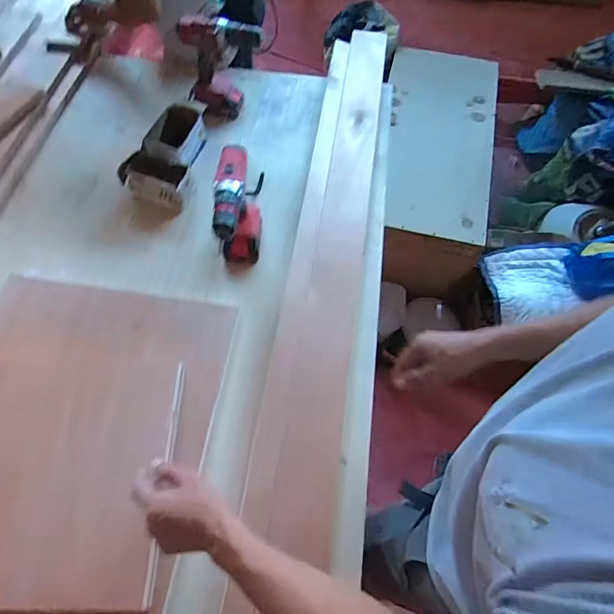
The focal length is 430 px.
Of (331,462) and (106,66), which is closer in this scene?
(331,462)

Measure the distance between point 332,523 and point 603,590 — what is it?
20.84 inches

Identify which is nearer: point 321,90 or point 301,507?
point 301,507

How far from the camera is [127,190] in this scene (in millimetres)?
969

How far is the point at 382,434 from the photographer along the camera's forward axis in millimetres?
1479

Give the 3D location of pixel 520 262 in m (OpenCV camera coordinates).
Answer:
(0.719, -0.150, 1.450)

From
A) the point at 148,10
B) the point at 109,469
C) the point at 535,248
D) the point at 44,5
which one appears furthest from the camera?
the point at 535,248

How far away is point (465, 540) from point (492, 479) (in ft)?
0.581

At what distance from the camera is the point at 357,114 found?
1077mm

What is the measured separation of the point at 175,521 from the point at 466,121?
5.308 ft

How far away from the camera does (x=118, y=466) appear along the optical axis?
2.151ft

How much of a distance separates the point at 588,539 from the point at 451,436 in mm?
1349

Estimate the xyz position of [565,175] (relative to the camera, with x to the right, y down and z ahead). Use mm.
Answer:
(991, -502, 1647)

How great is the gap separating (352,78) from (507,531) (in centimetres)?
114.9

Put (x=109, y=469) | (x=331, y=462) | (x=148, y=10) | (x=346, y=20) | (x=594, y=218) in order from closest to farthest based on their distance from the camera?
(x=109, y=469) < (x=331, y=462) < (x=148, y=10) < (x=594, y=218) < (x=346, y=20)

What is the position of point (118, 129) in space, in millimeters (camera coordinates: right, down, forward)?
(-471, -443, 1072)

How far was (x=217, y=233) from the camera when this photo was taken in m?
0.715

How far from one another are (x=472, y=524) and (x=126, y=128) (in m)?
1.121

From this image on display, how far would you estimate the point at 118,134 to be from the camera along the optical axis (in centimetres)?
106.9

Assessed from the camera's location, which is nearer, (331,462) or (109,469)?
(109,469)

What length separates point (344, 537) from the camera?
2.188 feet

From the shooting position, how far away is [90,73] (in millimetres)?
1144

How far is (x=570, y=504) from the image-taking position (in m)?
0.241
